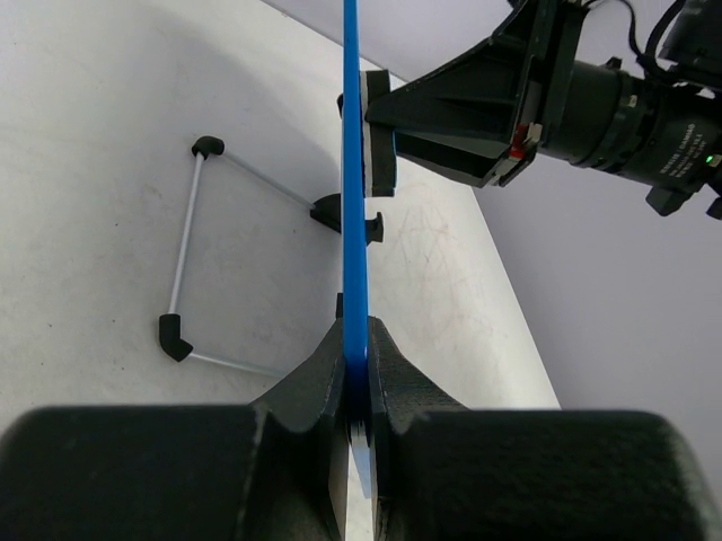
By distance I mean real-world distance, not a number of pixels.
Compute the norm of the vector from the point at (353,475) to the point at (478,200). About 638 millimeters
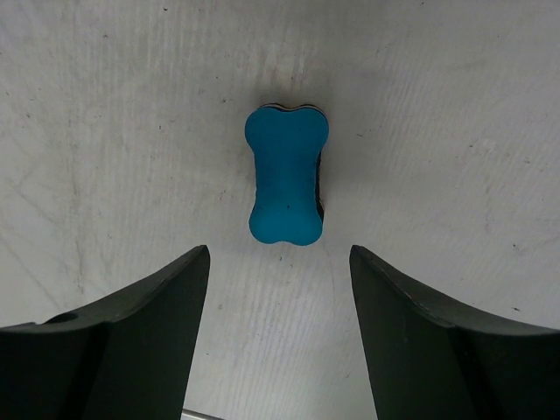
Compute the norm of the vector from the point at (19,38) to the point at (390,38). About 189 millimeters
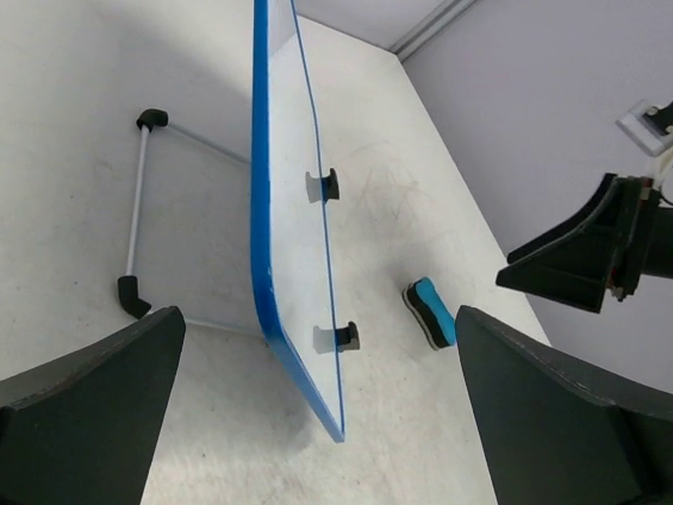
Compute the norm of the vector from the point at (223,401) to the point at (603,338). About 694 millimeters
